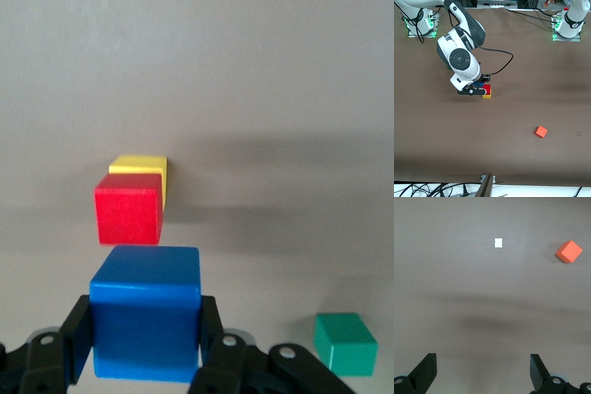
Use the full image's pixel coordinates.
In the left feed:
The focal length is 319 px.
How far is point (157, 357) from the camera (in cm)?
13.8
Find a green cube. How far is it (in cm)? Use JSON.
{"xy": [346, 344], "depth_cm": 33.5}
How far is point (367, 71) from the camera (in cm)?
28.7
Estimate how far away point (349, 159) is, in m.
0.316
